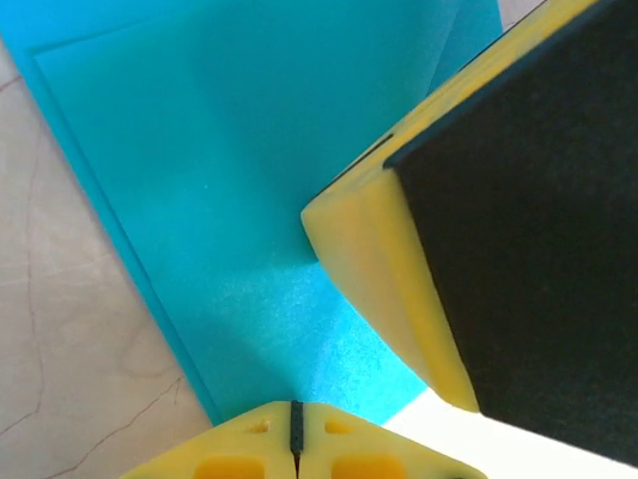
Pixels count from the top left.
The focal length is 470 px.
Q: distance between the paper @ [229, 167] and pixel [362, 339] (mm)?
The paper @ [229, 167] and pixel [362, 339] are 46 millimetres apart.
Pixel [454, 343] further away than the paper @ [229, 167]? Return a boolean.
False
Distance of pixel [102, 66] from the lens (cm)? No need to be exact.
The distance from the camera to pixel [102, 66] is 7 centimetres.
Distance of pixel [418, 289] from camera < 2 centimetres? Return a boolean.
False
